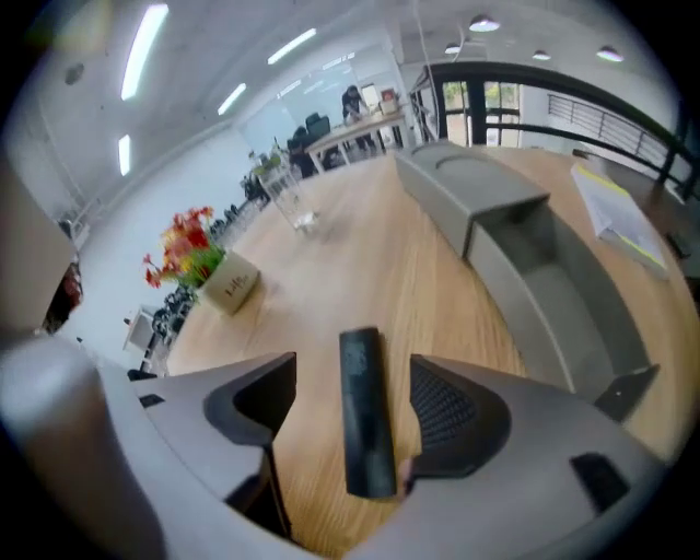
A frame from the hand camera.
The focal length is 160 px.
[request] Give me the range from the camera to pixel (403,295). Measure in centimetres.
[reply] Roughly 18.6 centimetres.
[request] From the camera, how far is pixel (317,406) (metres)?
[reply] Roughly 0.147 metres.
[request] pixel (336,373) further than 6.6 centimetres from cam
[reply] yes
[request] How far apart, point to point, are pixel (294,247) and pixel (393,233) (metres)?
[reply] Approximately 0.204 metres.
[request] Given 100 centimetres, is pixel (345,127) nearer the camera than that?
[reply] no
